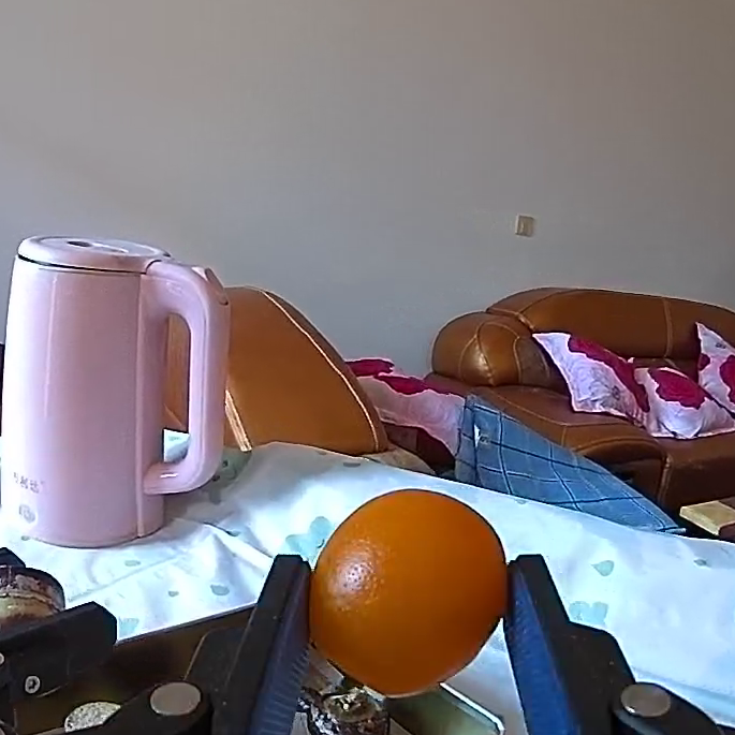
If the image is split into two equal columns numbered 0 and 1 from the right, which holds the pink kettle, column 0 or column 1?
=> column 1
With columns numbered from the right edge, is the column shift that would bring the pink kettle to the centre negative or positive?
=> negative
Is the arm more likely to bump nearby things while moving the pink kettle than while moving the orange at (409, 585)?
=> yes
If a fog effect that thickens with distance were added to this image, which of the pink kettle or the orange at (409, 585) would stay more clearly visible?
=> the orange
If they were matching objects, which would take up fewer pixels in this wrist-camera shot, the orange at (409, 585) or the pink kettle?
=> the pink kettle
